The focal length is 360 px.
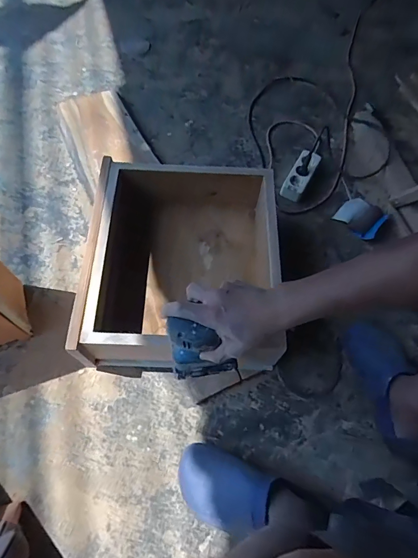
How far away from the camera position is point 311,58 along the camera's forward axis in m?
1.32

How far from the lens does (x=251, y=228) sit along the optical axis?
2.694 ft

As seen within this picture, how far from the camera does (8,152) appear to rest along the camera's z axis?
3.107ft

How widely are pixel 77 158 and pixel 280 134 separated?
1.864ft

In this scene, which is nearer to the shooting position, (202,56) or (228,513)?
(228,513)

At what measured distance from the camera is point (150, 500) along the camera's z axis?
24.29 inches

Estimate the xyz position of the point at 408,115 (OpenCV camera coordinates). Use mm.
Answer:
(605, -494, 1080)

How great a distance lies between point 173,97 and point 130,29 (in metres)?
0.38

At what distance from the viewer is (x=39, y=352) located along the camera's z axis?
0.72 metres

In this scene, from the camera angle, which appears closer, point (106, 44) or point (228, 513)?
point (228, 513)

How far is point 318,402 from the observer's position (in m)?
0.70

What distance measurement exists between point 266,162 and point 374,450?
72.3cm

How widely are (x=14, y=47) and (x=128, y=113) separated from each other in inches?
20.78

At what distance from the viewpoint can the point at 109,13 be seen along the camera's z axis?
1.22 m

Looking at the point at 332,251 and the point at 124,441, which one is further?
the point at 332,251

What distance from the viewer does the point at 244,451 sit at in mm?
657

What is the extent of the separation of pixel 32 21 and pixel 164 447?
1.42 meters

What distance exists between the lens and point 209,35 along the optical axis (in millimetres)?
1226

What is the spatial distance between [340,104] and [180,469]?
108.8 cm

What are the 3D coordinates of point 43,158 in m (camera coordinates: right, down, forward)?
(-0.440, -0.321, 0.949)

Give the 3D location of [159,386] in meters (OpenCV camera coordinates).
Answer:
(-0.097, 0.212, 0.702)

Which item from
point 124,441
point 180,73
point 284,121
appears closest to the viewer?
point 124,441

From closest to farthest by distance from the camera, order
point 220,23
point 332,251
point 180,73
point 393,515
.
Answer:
point 393,515 → point 332,251 → point 180,73 → point 220,23
